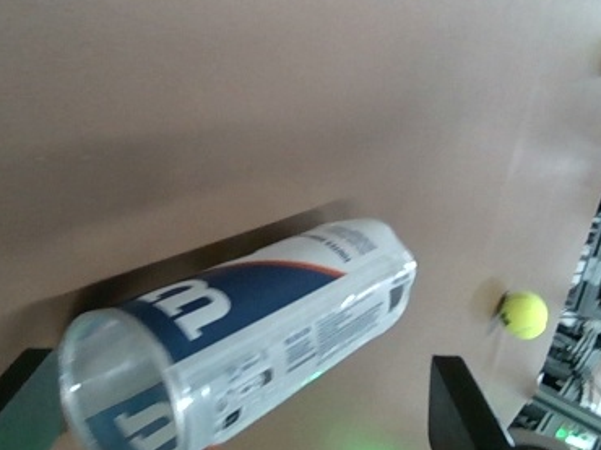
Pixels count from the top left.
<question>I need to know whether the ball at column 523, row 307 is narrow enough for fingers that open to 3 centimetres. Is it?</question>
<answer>no</answer>
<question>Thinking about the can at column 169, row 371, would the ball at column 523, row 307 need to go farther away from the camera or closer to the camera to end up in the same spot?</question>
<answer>closer</answer>
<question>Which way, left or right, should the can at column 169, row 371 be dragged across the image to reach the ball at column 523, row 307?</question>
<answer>right</answer>
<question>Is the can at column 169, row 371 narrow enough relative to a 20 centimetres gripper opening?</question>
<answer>yes</answer>
